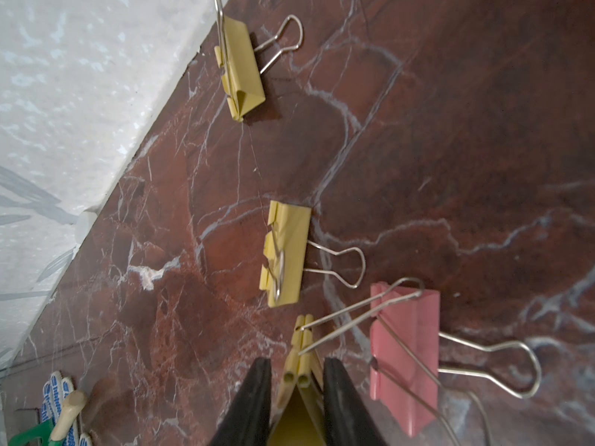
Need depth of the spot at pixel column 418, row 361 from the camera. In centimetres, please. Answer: 10
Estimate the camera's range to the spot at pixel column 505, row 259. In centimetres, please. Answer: 10
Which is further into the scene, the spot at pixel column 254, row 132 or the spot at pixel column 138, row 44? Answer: spot at pixel column 138, row 44
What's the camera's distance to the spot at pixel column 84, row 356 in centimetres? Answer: 31
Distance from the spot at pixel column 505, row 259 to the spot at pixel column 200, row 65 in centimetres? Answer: 22
